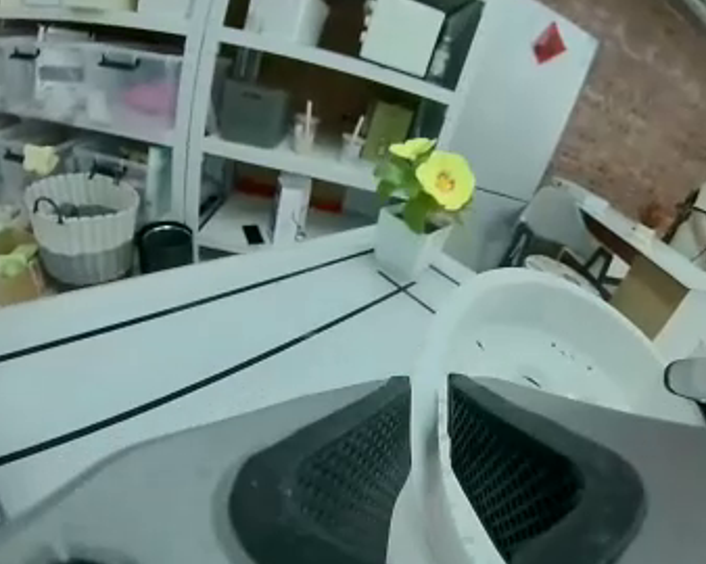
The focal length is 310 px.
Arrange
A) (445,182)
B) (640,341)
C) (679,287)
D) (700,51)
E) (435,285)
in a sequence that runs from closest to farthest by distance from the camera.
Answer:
(640,341) < (445,182) < (435,285) < (679,287) < (700,51)

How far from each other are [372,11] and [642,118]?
7.170 feet

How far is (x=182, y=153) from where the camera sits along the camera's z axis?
1.132m

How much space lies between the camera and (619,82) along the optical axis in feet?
4.521

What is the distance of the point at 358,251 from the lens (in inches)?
15.33

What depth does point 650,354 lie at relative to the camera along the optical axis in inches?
5.40

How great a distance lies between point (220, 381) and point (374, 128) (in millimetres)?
1318

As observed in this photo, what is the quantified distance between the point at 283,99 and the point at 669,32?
8.889ft

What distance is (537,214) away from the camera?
1298mm

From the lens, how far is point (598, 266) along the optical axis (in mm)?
1294

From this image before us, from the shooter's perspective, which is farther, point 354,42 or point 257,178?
point 257,178

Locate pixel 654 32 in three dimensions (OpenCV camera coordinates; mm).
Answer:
(2033, -1687, 1109)

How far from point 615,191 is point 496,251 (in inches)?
58.08

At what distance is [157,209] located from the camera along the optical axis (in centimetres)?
128.0

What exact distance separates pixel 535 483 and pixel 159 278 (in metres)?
0.309

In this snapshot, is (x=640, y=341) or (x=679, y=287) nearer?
(x=640, y=341)

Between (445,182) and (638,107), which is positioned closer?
(445,182)

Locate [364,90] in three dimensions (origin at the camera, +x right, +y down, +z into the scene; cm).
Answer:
(2.6, -99.5, 147.5)

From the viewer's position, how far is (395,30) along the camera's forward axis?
88.5cm

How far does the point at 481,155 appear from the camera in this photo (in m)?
1.165

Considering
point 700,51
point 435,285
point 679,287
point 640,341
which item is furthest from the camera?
point 700,51

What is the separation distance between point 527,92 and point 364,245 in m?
1.146

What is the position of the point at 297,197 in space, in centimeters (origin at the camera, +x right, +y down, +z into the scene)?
(-23.4, -34.0, 128.1)
